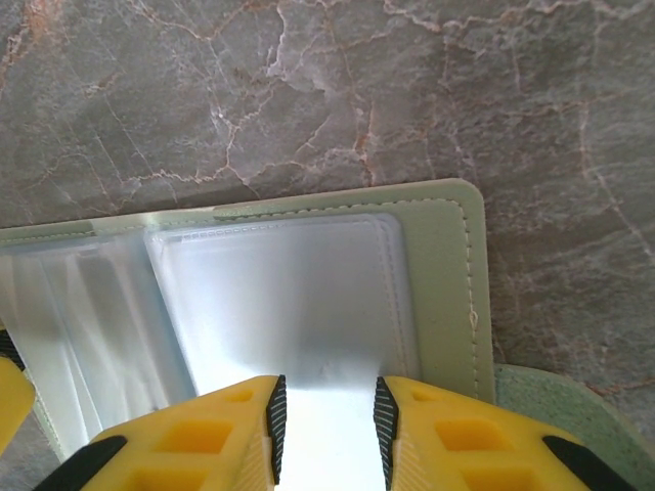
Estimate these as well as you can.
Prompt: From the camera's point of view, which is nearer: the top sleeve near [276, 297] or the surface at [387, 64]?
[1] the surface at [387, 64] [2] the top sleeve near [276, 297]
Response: 1

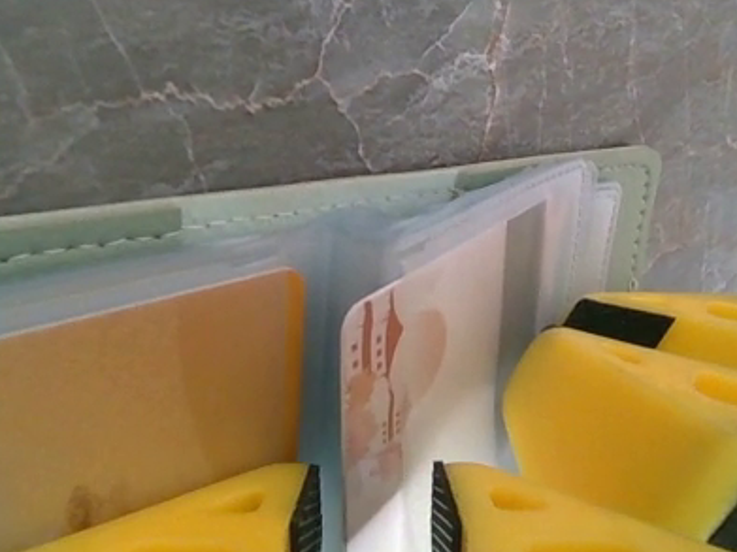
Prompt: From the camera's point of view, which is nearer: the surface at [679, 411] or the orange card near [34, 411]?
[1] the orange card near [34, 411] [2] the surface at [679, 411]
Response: 1

